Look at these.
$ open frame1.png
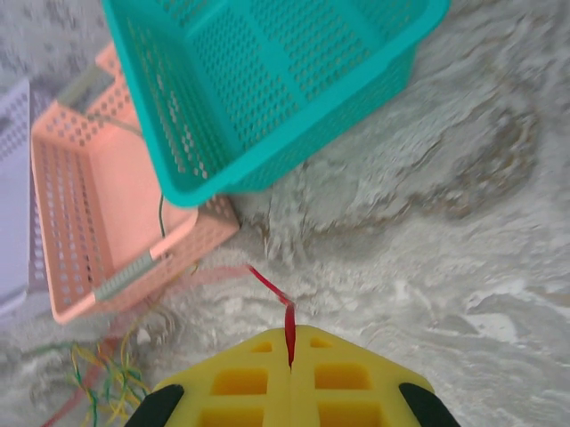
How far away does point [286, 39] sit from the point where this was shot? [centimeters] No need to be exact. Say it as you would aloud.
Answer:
Forty centimetres.
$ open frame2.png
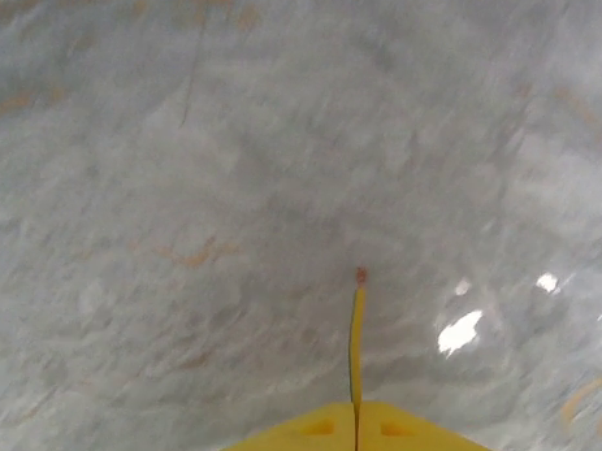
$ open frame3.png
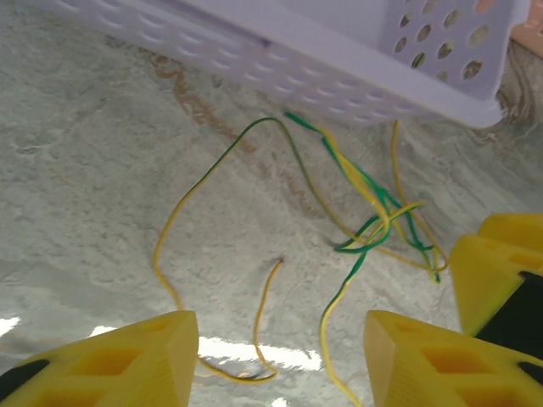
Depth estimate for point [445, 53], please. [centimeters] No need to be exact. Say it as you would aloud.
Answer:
Sixteen centimetres.
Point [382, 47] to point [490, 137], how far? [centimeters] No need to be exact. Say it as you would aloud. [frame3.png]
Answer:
Eleven centimetres.
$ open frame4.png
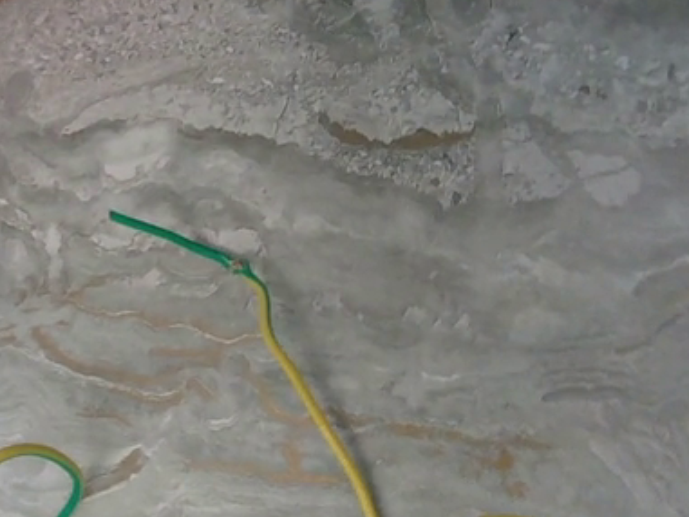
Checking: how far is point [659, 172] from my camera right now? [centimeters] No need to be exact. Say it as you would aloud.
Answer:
Seventeen centimetres.
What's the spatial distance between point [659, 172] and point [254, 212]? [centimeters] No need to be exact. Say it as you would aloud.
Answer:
Ten centimetres.
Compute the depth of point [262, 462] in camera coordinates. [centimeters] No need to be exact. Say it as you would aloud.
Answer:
Eighteen centimetres.
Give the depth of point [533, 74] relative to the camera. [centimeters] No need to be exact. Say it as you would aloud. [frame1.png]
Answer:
Twenty-eight centimetres.
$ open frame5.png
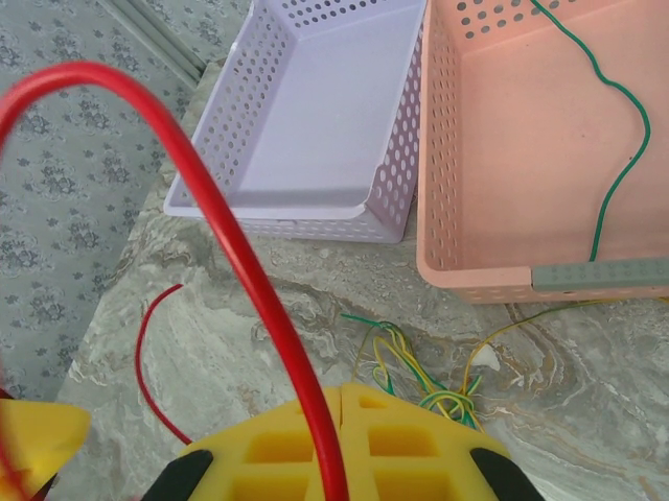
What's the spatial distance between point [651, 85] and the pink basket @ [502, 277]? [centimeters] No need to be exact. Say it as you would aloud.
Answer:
Twenty-two centimetres.
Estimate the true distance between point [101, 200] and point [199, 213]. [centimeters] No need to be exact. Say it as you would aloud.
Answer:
Thirty-four centimetres.
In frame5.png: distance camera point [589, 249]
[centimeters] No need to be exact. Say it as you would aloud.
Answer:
Twenty-eight centimetres.
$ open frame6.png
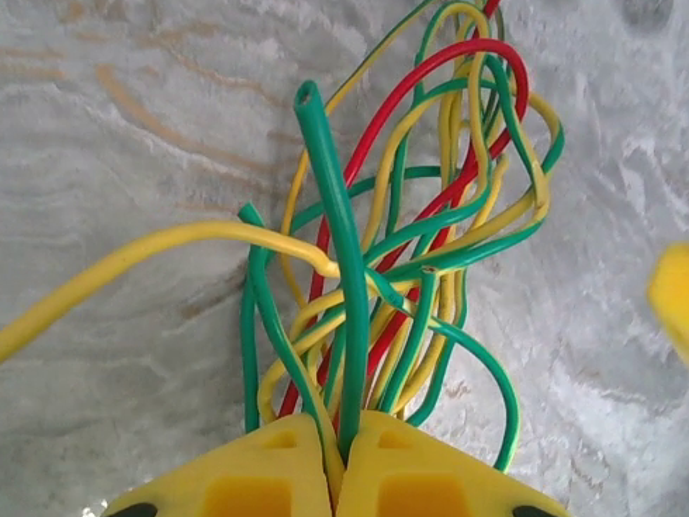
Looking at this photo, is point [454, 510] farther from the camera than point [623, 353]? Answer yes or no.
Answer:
No.
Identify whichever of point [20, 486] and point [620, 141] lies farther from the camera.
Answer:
Point [620, 141].
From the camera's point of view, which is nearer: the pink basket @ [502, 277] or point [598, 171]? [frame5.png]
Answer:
The pink basket @ [502, 277].
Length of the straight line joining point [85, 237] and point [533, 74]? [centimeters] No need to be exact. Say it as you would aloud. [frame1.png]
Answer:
Fifty-one centimetres.
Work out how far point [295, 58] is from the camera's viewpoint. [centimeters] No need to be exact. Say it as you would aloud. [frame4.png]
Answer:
Nineteen centimetres.
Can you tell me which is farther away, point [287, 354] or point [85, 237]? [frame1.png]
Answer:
Point [85, 237].
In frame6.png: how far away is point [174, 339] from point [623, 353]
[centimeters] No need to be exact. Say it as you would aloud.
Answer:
Twenty-three centimetres.
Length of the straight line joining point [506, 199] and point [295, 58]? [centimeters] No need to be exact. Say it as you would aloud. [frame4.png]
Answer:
Seven centimetres.
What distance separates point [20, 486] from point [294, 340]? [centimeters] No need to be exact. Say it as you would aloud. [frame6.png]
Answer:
Five centimetres.
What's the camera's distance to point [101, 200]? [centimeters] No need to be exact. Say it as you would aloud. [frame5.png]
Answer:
Sixty-four centimetres.
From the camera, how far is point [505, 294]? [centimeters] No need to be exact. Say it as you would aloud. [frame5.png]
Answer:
Twenty-six centimetres.
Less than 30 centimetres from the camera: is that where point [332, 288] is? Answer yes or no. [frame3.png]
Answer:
Yes.
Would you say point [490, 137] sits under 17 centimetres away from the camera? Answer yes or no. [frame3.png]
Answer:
No.
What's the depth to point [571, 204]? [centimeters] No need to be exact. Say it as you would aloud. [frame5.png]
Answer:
Thirty centimetres.
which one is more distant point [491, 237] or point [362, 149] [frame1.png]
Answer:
Point [362, 149].
